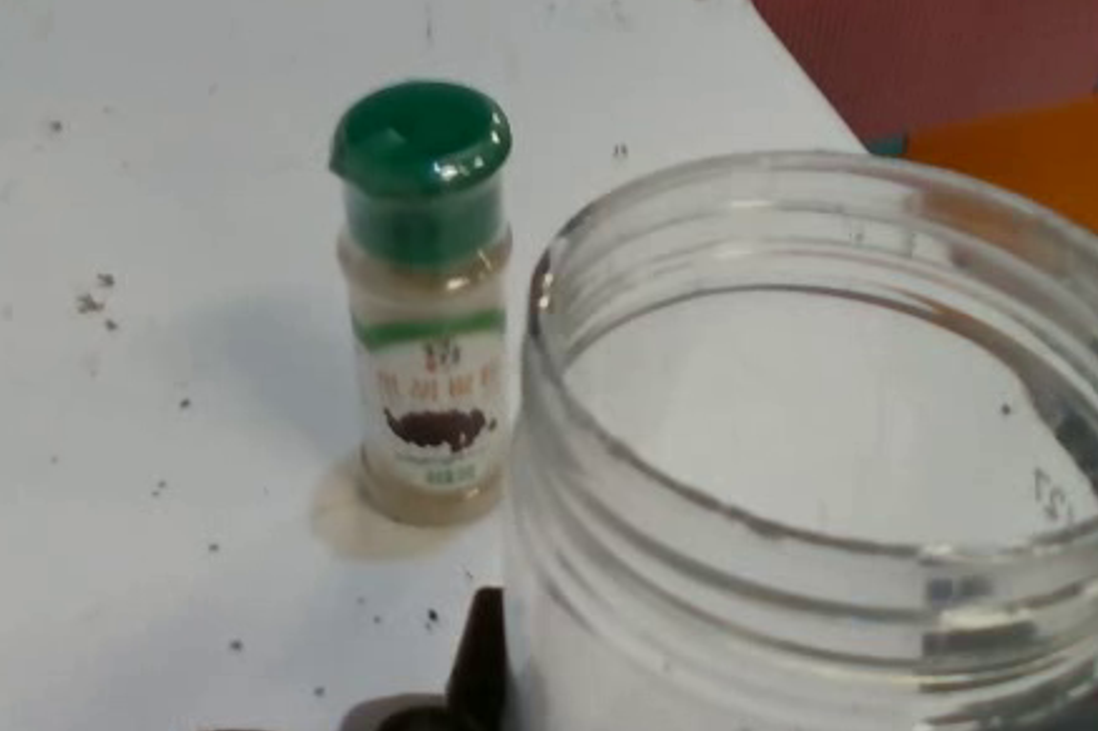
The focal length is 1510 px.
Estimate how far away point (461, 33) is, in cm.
51.9
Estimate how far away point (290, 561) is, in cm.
36.2
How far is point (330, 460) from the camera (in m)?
0.38
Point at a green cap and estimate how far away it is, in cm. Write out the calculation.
Location: (425, 144)
Endpoints: (410, 266), (427, 83)
Apparent span = √((427 − 410)² + (266 − 83)²) = 184 px
Physical span ≈ 3.9 cm
Distance from the camera = focal length × physical span ÷ apparent span = 1510 × 3.9 ÷ 184 = 32.0 cm
